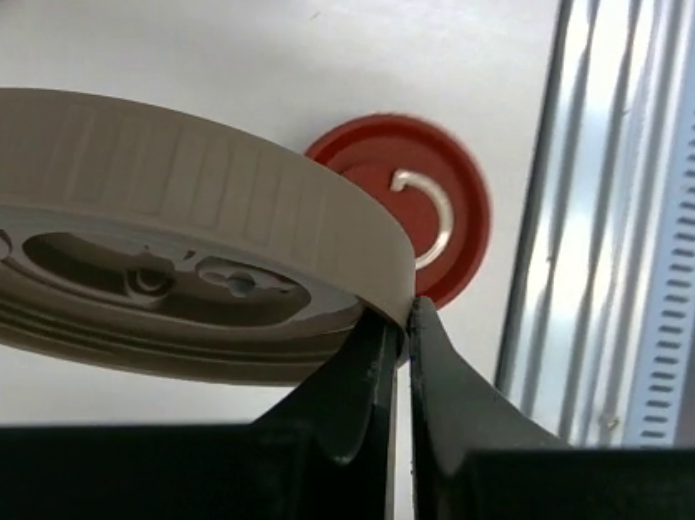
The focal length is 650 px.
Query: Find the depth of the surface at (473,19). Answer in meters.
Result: Roughly 0.410 meters from the viewpoint.
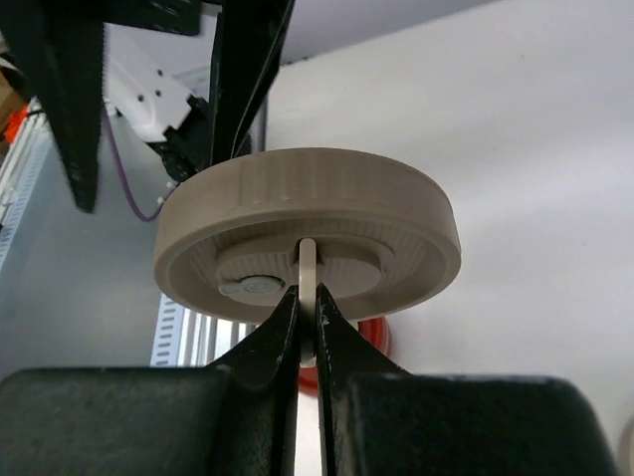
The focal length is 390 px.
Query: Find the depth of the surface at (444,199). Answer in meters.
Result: Roughly 0.130 meters from the viewpoint.
